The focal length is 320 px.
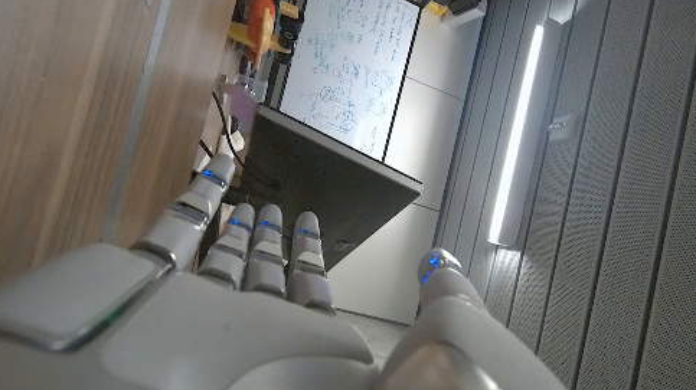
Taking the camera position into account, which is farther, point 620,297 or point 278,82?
point 278,82

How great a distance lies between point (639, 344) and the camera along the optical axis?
1.182m

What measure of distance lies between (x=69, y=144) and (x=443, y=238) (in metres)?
2.420

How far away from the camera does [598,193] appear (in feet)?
4.809

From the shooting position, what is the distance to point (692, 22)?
130.6 cm

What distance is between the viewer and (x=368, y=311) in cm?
240.5

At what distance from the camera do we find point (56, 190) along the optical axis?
0.187 m

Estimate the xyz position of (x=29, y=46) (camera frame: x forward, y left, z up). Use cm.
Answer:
(14.7, 15.0, 6.5)

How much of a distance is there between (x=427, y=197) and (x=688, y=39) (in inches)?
58.50

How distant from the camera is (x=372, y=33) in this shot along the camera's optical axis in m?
2.130

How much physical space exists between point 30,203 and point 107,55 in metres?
0.101

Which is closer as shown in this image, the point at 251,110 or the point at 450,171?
the point at 251,110

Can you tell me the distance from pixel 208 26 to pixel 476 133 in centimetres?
224.2

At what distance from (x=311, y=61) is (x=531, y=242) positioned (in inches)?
62.38

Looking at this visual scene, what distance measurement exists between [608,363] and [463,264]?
3.096 ft

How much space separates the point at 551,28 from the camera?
73.93 inches

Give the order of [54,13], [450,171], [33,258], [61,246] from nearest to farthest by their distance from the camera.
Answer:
1. [54,13]
2. [33,258]
3. [61,246]
4. [450,171]

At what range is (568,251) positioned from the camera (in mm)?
1520

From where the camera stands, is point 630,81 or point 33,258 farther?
point 630,81

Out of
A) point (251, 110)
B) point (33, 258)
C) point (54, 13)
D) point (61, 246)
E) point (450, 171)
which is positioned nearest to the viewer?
point (54, 13)

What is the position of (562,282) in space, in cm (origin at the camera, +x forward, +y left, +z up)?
(150.2, -98.0, -37.7)

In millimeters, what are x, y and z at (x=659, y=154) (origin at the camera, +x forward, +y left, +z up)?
(1291, -1177, 137)

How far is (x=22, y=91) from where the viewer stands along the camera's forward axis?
147 millimetres
